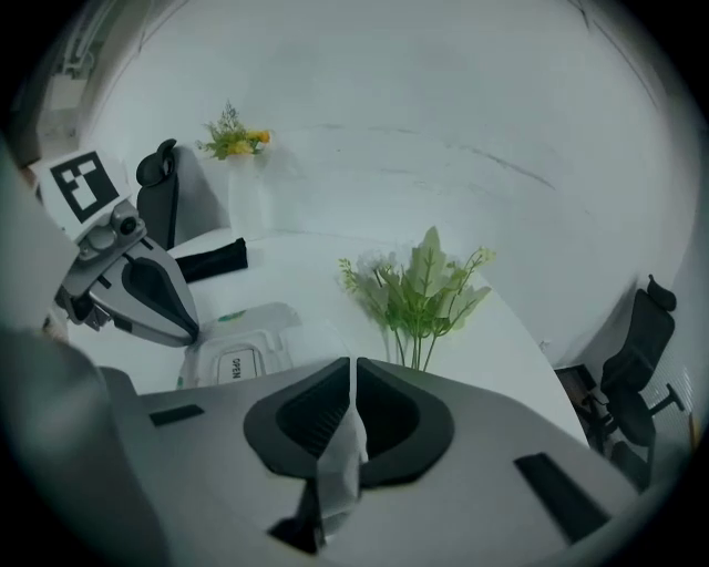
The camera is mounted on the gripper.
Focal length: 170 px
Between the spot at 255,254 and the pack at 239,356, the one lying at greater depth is the spot at 255,254.
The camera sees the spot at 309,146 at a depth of 0.378 m.
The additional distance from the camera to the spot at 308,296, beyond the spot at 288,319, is 0.098 m.
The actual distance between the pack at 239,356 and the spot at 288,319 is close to 0.055 m.
